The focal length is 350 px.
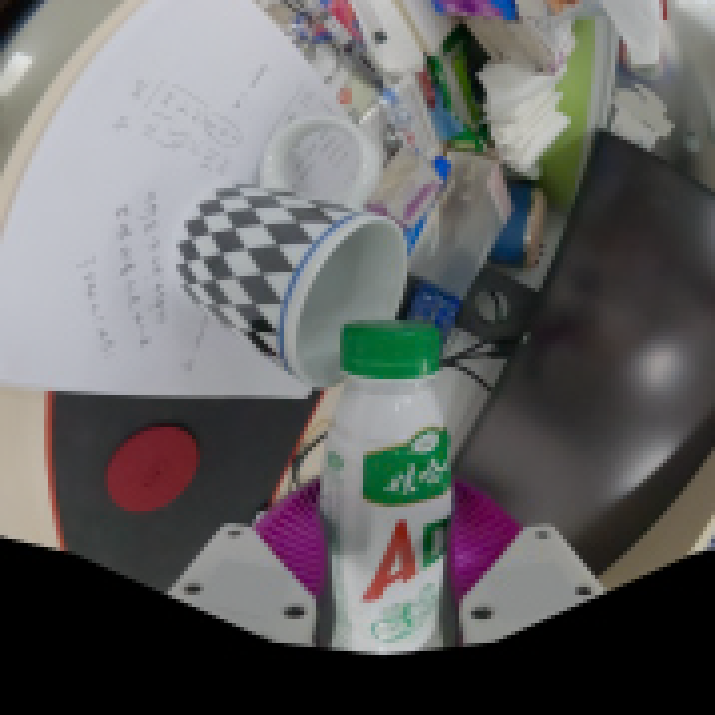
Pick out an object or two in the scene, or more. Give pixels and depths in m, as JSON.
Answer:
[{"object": "checkered mug", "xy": [273, 265], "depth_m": 0.117}, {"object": "bottle", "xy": [393, 493], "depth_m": 0.101}]

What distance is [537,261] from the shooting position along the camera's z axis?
47.8cm

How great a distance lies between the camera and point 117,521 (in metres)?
0.203

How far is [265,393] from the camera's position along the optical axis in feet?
0.946

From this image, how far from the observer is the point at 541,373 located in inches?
15.22

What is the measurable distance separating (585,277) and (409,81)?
28.6 cm

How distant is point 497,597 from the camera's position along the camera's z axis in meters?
0.064

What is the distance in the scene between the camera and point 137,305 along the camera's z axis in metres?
0.153

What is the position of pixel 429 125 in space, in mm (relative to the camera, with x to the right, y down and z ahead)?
(60, -206, 256)

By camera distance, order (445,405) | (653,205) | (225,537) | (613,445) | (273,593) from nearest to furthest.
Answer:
1. (273,593)
2. (225,537)
3. (653,205)
4. (613,445)
5. (445,405)

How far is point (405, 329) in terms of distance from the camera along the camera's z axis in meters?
0.103

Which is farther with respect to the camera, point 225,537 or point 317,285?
point 317,285

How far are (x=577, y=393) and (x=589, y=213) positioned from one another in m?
0.217

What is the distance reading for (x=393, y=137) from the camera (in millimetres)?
230

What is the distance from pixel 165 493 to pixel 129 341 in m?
0.151

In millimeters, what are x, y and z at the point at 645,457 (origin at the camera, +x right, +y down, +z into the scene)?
(359, 136, 314)

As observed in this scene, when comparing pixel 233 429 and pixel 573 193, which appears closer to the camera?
pixel 233 429

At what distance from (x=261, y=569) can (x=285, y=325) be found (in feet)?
0.254
